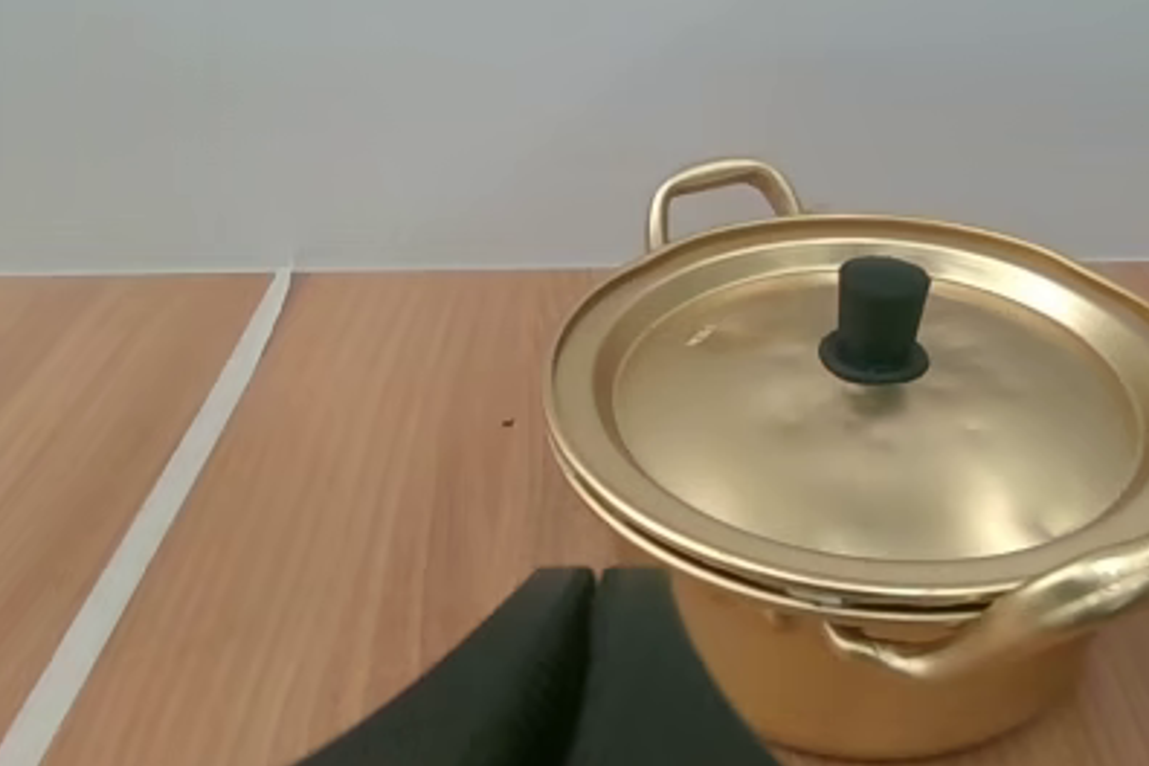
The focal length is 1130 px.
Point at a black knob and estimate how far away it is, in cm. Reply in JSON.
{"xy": [871, 349], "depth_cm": 27.6}
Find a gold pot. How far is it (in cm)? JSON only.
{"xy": [912, 451], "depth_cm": 25.6}
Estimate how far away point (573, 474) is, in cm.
25.6
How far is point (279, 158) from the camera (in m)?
0.462
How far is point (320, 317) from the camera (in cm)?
45.4
